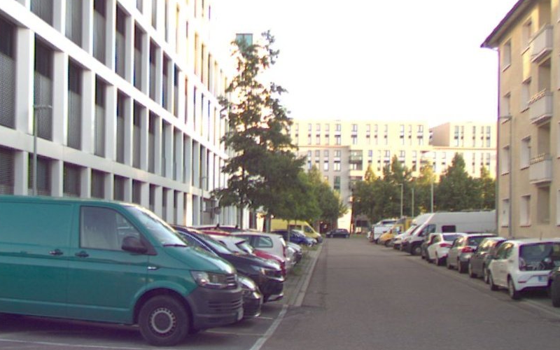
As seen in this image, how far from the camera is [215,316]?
8.96 meters

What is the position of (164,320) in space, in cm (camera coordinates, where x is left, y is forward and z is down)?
(149, 888, 183)

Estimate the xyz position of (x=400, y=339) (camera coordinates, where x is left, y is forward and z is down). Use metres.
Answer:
(-1.69, 10.63, 2.34)

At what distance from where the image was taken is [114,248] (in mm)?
9116

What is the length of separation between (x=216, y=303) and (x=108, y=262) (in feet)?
4.94

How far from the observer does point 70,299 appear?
8988 mm

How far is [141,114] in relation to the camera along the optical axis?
32128 millimetres

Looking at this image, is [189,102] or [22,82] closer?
[22,82]

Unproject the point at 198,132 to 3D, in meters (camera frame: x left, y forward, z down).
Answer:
(5.44, 45.93, -2.73)

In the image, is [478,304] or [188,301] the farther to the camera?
[478,304]

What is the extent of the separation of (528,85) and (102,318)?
32684 mm

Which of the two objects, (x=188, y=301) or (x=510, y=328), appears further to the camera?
(x=510, y=328)

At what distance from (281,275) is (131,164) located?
16284mm

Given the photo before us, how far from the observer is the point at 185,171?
42727mm

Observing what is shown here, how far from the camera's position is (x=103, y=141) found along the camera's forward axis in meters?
26.6

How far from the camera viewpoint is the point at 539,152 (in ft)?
115

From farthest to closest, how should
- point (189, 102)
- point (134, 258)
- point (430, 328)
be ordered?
point (189, 102)
point (430, 328)
point (134, 258)

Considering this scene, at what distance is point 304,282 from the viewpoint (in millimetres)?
22735

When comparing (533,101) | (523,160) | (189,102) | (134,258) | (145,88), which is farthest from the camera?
(189,102)

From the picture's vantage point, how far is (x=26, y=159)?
737 inches

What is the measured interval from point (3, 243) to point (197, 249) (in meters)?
2.71

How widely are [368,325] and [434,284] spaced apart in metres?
11.1

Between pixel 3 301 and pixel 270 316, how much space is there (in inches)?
236
